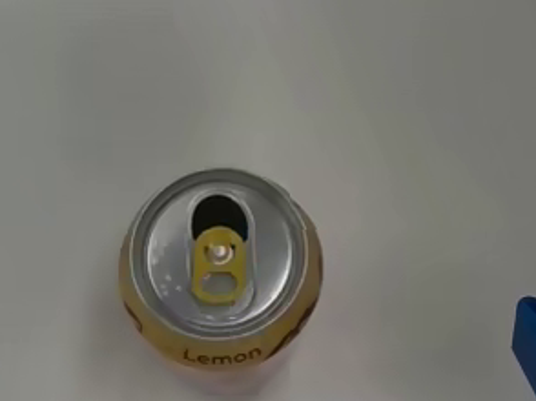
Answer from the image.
**Question:** Set the gripper width for the can: how wide is it?
A. 6 cm B. 4 cm
**Answer:** A.

**Question:** How far away from the viewer does the can sit?
A. 39 cm B. 21 cm
**Answer:** B.

